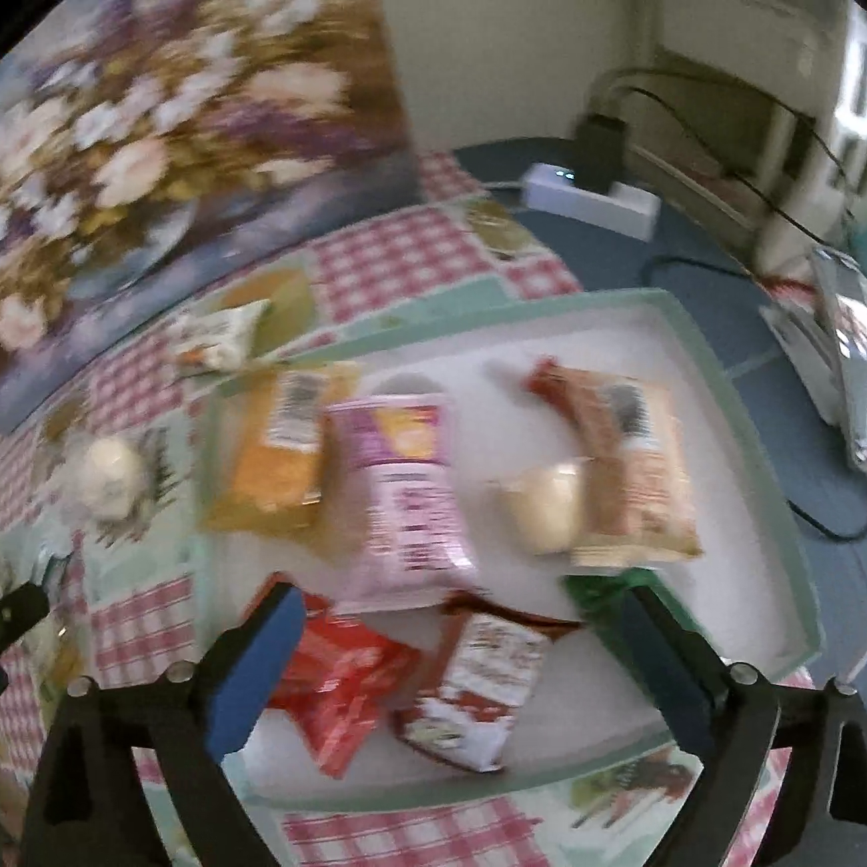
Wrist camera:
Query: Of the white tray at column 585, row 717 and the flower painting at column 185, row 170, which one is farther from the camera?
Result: I'd go with the flower painting.
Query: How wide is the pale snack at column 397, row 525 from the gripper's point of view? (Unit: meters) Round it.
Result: The pale snack at column 397, row 525: about 0.05 meters.
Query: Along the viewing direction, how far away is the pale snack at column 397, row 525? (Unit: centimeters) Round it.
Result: 16 centimeters from the camera.
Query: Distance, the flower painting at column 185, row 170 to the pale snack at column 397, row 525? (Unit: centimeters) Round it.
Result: That's roughly 35 centimeters.
